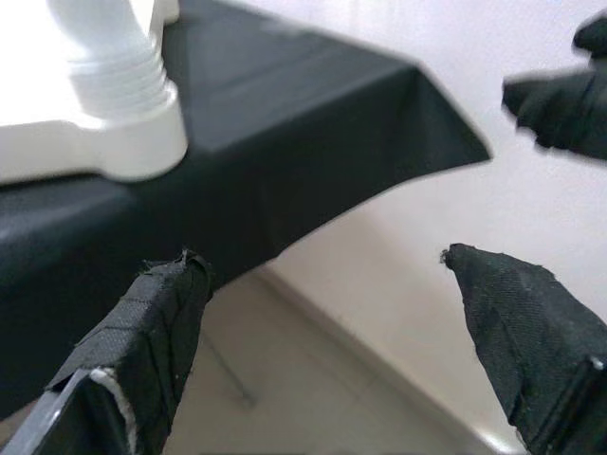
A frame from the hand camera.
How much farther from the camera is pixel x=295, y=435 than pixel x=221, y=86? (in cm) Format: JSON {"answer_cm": 44.2}
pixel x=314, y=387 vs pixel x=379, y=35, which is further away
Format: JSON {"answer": "pixel x=314, y=387"}
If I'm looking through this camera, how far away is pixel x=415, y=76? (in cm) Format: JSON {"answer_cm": 36.3}
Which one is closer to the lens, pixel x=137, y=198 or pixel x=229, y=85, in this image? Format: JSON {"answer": "pixel x=137, y=198"}
